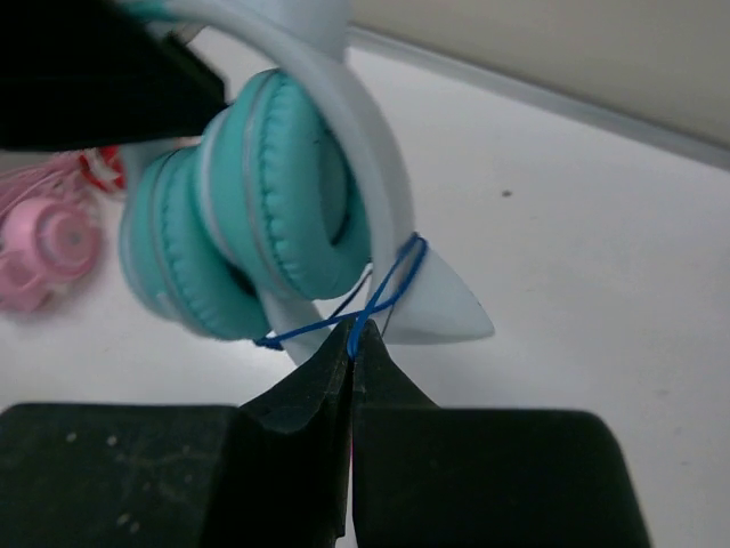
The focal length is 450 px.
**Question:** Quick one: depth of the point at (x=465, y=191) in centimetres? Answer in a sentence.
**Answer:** Looking through the camera, the point at (x=465, y=191) is about 57.0 cm away.

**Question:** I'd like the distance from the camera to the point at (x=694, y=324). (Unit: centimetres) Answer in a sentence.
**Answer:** Along the camera's viewing axis, the point at (x=694, y=324) is 47.8 cm out.

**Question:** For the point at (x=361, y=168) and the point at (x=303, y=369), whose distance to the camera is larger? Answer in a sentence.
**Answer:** Of the point at (x=361, y=168) and the point at (x=303, y=369), the camera is farther from the point at (x=361, y=168).

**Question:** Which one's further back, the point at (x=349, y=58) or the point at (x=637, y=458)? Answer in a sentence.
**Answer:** As for the point at (x=349, y=58) and the point at (x=637, y=458), the farther away is the point at (x=349, y=58).

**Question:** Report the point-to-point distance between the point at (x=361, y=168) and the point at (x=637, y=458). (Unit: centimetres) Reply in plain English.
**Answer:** Straight-line distance, the point at (x=361, y=168) to the point at (x=637, y=458): 44.4 cm.

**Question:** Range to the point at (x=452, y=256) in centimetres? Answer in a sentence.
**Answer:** The range from the camera to the point at (x=452, y=256) is 53.7 cm.

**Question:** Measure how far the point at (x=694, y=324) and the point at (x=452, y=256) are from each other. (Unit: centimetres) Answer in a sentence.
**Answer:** The distance of the point at (x=694, y=324) from the point at (x=452, y=256) is about 27.0 cm.

